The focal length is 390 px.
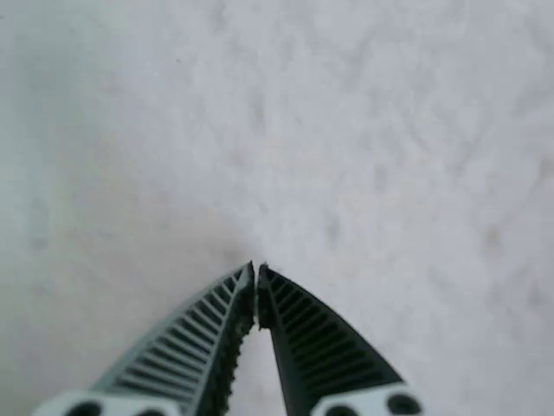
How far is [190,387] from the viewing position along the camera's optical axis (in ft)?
0.271

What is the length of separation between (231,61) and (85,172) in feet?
0.222

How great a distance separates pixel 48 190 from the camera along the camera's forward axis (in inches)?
5.78

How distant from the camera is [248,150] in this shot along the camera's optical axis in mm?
138

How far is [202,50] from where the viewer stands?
14.0 centimetres

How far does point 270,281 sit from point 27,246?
0.097 meters

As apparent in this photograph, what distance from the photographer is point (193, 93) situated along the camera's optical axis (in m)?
0.140

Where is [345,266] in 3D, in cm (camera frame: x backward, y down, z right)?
(-13.3, 2.0, 2.4)

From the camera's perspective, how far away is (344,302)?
133 millimetres

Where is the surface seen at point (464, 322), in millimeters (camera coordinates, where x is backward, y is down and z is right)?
(-129, 37, 61)

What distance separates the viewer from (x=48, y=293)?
0.481 feet

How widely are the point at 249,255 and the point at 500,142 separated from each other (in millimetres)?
91

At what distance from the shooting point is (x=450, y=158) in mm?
130

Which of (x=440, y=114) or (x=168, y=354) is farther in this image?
(x=440, y=114)

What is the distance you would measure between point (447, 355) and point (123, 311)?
11.3cm

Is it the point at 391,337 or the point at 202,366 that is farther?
the point at 391,337

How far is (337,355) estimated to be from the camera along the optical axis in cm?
9.1

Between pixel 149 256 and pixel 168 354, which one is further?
pixel 149 256

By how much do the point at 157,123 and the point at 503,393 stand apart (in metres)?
0.149

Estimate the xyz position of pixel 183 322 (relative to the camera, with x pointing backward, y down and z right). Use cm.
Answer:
(-10.0, 2.9, -2.4)

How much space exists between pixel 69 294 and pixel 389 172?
0.406 ft
